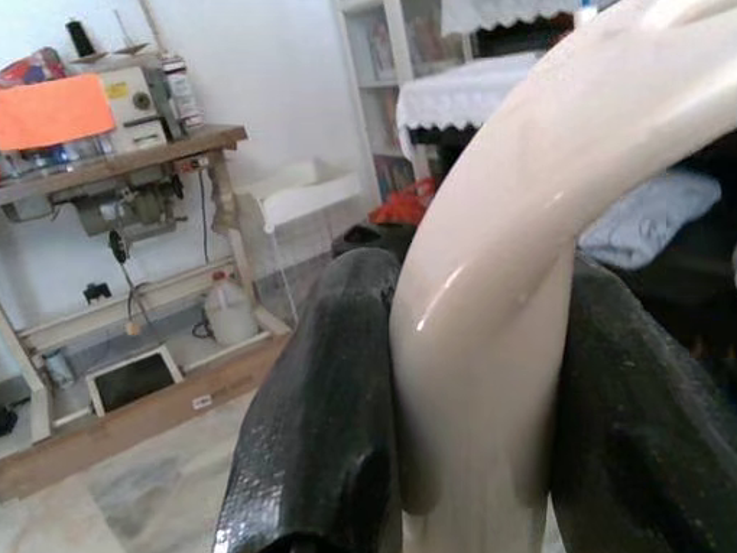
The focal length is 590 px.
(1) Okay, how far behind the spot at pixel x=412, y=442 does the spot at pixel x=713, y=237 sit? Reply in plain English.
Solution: Something like 86.8cm.
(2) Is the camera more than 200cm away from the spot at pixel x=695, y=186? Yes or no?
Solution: No
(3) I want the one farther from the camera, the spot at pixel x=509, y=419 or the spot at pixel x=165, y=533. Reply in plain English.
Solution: The spot at pixel x=165, y=533 is further away.
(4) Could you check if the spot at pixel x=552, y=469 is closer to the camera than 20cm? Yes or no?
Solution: Yes
